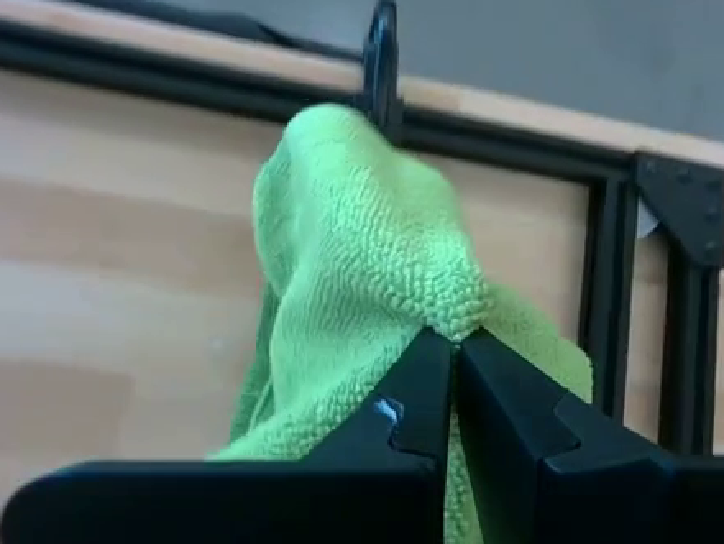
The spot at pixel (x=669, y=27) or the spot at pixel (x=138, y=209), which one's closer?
The spot at pixel (x=138, y=209)
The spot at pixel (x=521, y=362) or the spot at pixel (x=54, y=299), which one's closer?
The spot at pixel (x=521, y=362)
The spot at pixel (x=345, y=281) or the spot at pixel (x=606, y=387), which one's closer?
The spot at pixel (x=345, y=281)
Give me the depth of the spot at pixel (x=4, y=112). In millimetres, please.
Approx. 283 millimeters
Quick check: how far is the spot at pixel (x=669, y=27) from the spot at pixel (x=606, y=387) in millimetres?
Approx. 1413 millimeters
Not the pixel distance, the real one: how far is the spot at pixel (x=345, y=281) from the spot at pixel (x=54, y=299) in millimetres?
Approx. 211 millimeters
